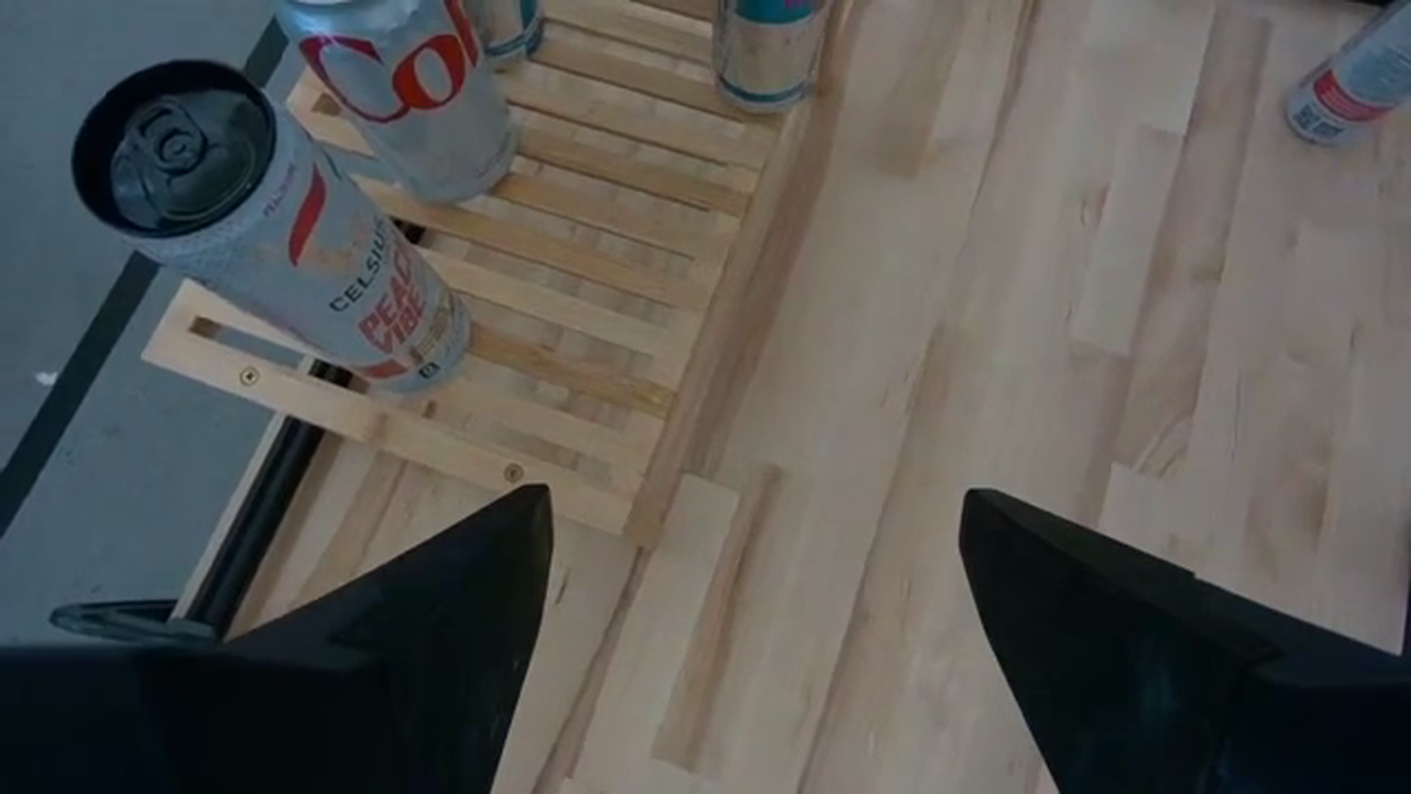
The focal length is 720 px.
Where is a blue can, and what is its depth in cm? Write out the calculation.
Position in the image: (761, 65)
Opposite edges: (715, 56), (816, 56)
Span in pixels = 816 - 715 = 101 px
True span ~ 4.8 cm
Depth = focal length * true span / span in pixels = 720 * 4.8 / 101 = 34.2 cm
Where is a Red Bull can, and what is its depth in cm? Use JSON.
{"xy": [1354, 87], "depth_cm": 49.5}
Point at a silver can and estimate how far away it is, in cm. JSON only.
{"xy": [508, 40], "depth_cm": 35.9}
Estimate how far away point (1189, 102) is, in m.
0.555
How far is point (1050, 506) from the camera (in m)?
0.480
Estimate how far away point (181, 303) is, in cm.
34.6
